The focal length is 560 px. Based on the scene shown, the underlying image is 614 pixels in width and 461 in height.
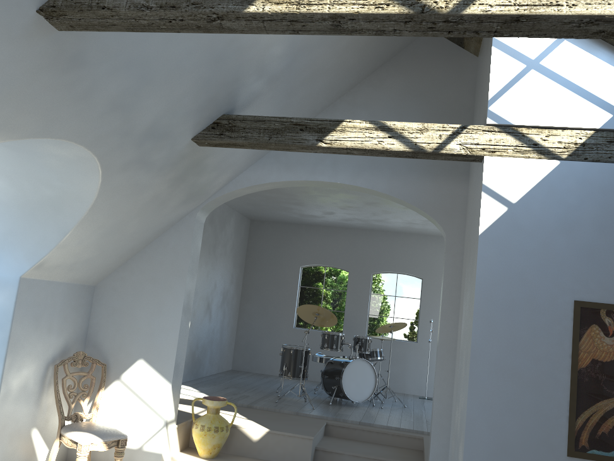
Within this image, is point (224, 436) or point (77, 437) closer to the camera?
point (77, 437)

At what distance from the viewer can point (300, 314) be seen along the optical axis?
326 inches

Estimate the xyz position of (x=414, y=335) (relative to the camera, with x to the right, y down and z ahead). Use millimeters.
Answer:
(2004, 1939, 10382)

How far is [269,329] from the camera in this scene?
10791mm

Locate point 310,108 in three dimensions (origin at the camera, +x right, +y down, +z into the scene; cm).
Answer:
(3, -121, 558)

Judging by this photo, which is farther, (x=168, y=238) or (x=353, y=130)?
(x=168, y=238)

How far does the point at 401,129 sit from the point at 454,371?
2336mm

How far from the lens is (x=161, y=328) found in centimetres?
577

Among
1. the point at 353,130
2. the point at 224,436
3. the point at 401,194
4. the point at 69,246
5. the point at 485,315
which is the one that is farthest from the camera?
the point at 224,436

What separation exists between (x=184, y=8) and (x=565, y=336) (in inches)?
127

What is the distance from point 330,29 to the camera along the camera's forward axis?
259cm

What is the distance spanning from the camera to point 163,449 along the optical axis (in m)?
5.59

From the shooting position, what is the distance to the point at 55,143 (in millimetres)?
3826

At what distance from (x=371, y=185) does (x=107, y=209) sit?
2.50 metres

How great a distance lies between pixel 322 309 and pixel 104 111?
4982 millimetres

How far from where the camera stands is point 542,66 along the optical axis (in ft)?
13.8

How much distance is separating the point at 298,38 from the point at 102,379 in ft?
12.7

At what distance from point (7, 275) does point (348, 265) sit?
676 cm

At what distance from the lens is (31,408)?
5119 millimetres

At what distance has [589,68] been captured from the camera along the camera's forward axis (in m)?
4.14

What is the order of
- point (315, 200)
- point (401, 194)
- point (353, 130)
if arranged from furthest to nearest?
point (315, 200)
point (401, 194)
point (353, 130)

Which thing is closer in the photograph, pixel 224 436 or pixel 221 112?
pixel 221 112

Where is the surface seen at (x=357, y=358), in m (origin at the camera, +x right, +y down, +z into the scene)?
(0.74, 1.87, 8.18)
